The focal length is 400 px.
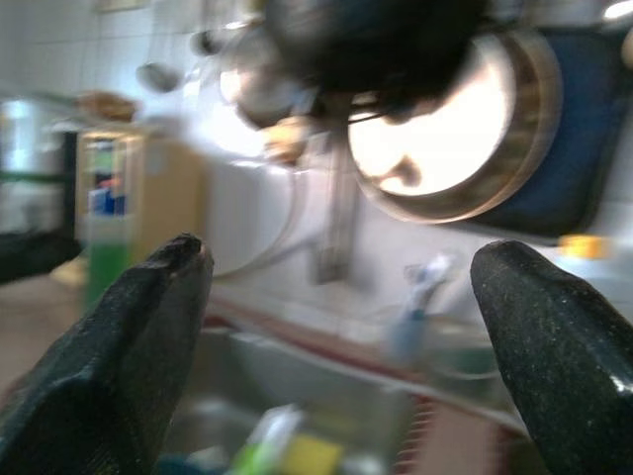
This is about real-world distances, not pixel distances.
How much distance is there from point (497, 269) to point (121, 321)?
75mm

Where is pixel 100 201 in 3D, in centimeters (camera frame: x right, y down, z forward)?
(-29.9, -4.5, 54.5)

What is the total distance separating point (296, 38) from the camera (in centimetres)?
47.0

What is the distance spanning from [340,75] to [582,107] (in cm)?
27.8

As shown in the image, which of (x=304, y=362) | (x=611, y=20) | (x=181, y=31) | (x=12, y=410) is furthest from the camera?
(x=181, y=31)

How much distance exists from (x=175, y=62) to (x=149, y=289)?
32.58 inches

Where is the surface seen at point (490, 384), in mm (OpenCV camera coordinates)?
(202, 176, 464)

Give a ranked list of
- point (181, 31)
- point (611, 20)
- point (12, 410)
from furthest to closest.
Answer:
1. point (181, 31)
2. point (611, 20)
3. point (12, 410)

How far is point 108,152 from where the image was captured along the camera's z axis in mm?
633

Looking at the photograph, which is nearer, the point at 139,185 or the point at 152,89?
the point at 139,185

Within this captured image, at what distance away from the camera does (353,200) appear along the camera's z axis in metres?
0.64

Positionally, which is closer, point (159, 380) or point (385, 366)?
point (159, 380)

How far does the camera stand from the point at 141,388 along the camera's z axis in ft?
0.20

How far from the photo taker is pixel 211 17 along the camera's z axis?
2.390 feet

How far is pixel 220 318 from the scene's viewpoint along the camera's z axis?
2.211ft

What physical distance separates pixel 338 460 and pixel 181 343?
0.57 metres

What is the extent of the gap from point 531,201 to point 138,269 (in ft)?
1.66

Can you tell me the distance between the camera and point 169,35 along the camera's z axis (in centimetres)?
77.9

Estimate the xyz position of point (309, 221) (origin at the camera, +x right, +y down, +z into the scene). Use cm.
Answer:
(-1.4, -2.1, 67.3)

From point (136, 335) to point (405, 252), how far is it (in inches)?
22.33

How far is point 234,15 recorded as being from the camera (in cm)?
69.6

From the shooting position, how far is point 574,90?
0.45 m

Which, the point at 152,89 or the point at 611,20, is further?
the point at 152,89
